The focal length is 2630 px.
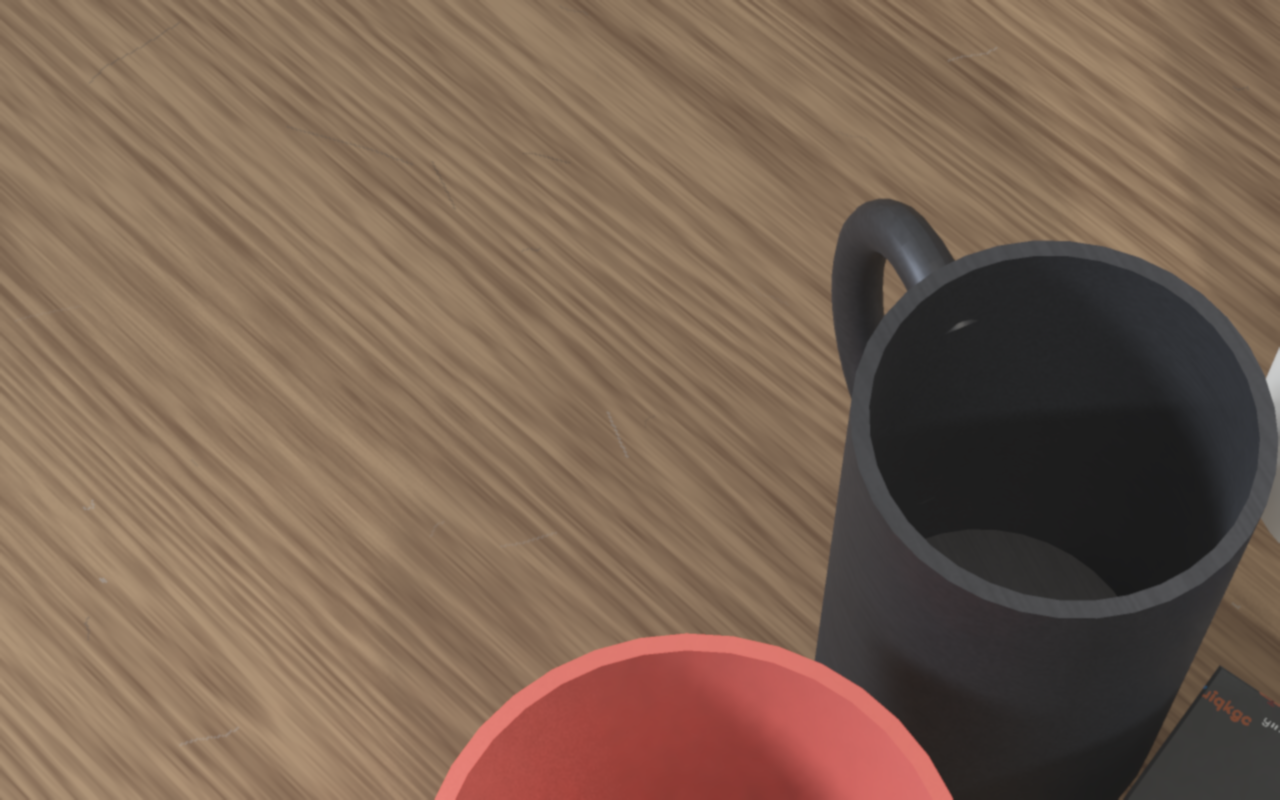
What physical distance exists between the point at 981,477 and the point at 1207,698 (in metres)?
0.064

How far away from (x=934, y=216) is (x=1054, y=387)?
0.339ft

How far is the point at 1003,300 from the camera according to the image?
452mm

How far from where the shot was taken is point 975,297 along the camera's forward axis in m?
0.448

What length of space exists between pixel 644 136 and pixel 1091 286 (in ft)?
0.533

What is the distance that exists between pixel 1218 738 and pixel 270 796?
18.1cm

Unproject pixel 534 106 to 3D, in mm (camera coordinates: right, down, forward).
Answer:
(-24, -66, 589)

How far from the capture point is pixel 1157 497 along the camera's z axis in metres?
0.486

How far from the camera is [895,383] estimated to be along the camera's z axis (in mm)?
455

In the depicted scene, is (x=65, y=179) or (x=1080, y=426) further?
(x=65, y=179)

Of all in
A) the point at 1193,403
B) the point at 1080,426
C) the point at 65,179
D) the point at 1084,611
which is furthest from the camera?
the point at 65,179

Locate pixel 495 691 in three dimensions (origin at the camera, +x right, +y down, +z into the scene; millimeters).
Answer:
(-29, 58, 523)

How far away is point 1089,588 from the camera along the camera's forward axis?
0.528 m

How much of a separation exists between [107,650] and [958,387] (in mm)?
180

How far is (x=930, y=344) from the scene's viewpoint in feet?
1.491

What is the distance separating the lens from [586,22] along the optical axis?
59.9cm

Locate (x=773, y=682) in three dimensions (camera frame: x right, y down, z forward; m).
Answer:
(0.022, 0.047, 0.439)

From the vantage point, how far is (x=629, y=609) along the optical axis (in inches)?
20.90

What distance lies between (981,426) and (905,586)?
7.5 cm

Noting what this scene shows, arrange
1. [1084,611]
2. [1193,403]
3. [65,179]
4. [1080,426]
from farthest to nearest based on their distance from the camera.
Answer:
1. [65,179]
2. [1080,426]
3. [1193,403]
4. [1084,611]

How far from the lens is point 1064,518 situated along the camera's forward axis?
52.1cm

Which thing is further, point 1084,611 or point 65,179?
point 65,179
